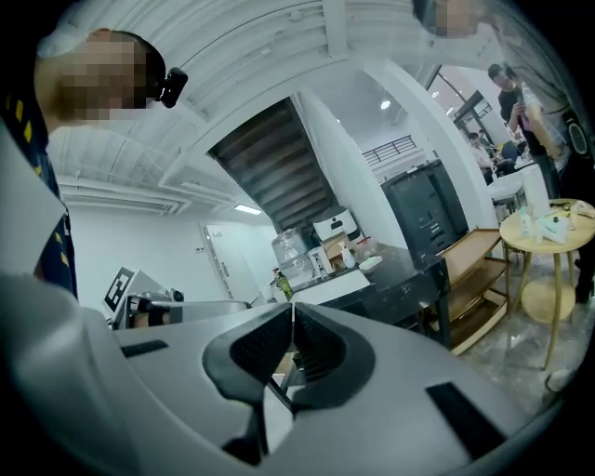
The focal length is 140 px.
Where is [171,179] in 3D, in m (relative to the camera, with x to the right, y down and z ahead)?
(-1.811, -0.774, 1.562)

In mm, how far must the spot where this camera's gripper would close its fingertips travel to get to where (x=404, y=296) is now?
515

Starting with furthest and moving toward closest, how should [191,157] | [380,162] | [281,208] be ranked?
[380,162]
[281,208]
[191,157]

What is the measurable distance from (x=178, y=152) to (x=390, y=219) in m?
2.586

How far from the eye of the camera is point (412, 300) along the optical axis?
1.273 ft

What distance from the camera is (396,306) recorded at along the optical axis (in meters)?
0.402

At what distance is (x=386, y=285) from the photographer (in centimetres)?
43.7

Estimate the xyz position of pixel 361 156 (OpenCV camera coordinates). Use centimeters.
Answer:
(56.7, -66.6, 106.7)

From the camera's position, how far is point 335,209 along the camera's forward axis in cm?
184.8

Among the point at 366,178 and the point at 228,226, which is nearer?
the point at 366,178

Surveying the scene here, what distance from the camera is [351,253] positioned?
1548 mm

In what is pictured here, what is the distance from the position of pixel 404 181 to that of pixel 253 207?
3.399m

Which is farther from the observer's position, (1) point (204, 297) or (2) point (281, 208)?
(2) point (281, 208)

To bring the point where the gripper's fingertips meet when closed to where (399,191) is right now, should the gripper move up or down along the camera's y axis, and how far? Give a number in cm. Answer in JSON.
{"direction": "up", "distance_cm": 45.7}

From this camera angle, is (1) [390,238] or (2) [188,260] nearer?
(1) [390,238]

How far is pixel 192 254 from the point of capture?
218.9 cm

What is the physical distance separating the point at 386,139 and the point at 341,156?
7.104 m

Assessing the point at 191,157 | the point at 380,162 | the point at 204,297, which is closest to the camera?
the point at 191,157

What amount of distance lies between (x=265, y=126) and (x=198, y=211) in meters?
2.253

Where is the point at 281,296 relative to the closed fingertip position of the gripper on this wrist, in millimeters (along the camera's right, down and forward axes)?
(-96, 386, 814)

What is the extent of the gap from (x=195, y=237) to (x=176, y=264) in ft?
2.330

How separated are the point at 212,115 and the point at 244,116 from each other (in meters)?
0.369

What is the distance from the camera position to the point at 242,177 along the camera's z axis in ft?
6.812

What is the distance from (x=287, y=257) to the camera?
203.1 centimetres

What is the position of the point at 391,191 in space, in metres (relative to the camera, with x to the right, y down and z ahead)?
(0.925, -0.397, 1.169)

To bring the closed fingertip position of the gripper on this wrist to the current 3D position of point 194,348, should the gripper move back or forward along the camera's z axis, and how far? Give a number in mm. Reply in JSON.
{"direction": "back", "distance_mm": 61}

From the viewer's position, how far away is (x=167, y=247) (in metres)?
1.776
